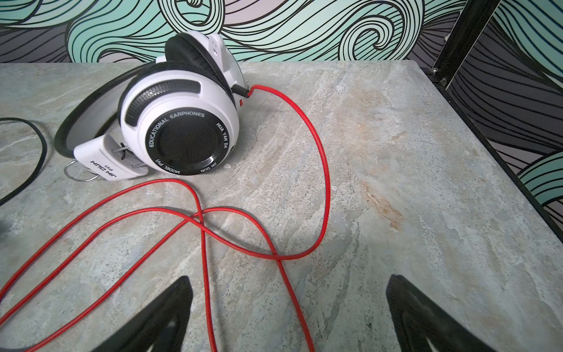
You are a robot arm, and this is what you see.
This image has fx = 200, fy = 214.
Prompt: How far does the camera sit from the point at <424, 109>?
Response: 28.9 cm

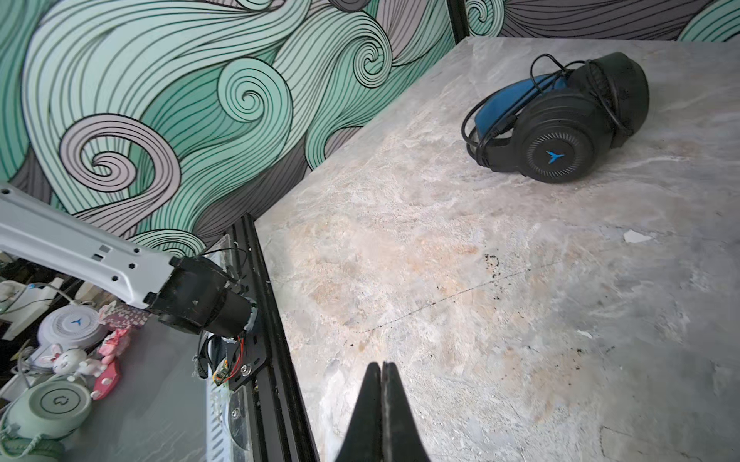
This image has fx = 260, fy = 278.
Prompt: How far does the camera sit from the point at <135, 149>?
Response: 51.7 cm

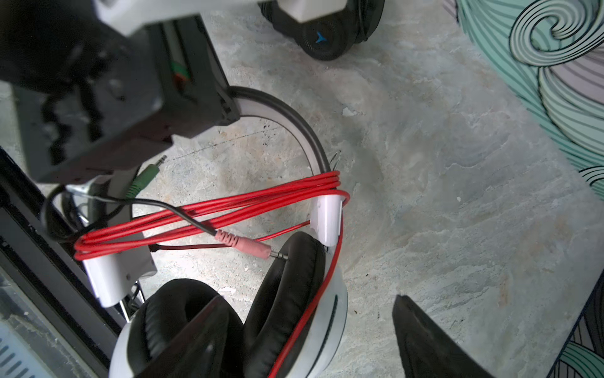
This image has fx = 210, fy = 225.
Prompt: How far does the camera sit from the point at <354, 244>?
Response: 33.9 cm

